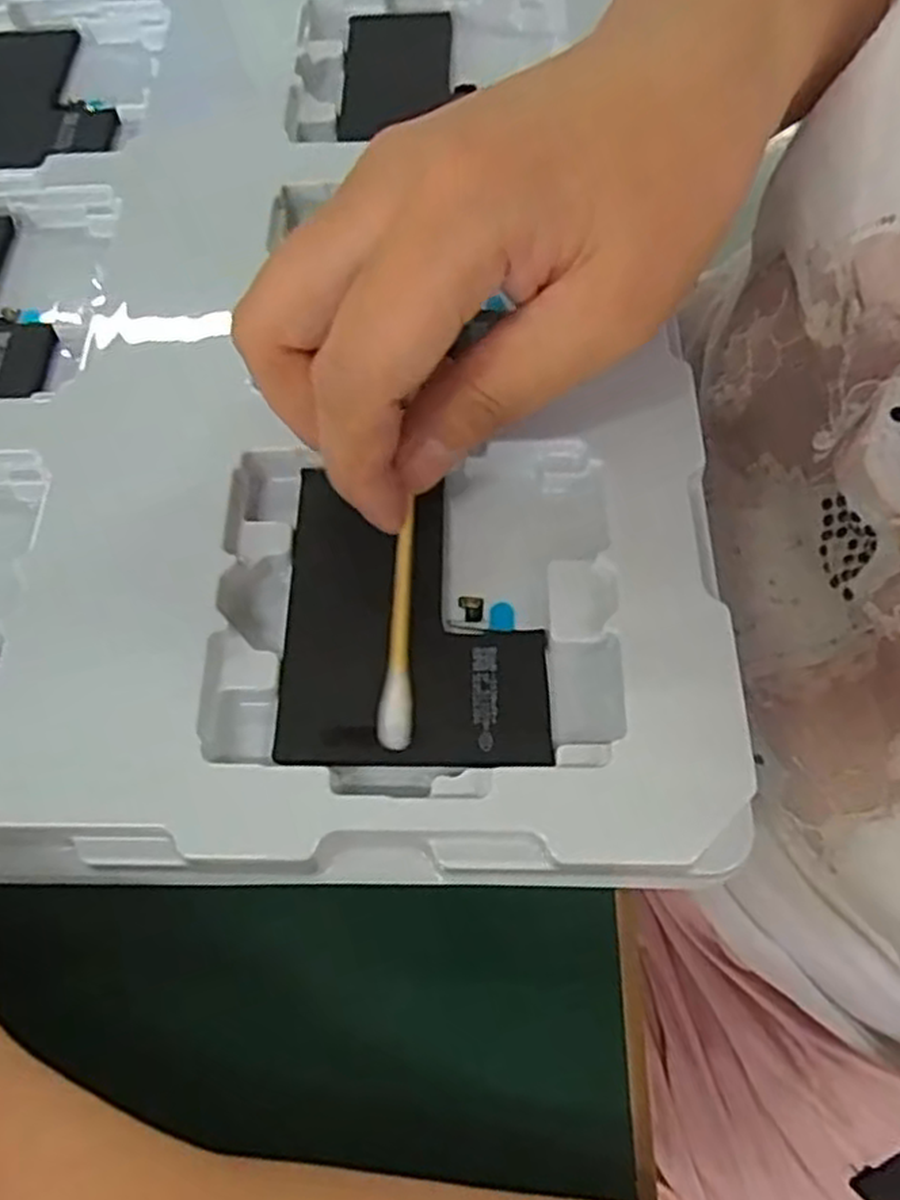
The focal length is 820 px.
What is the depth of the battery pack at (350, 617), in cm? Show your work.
Edges: (439, 484), (437, 767)
True size ~ 6.7 cm
Size in pixels = sqrt((439 - 437)**2 + (767 - 484)**2) = 283 px
Distance from the camera = focal length * true size / size in pixels = 820 * 6.7 / 283 = 19.4 cm
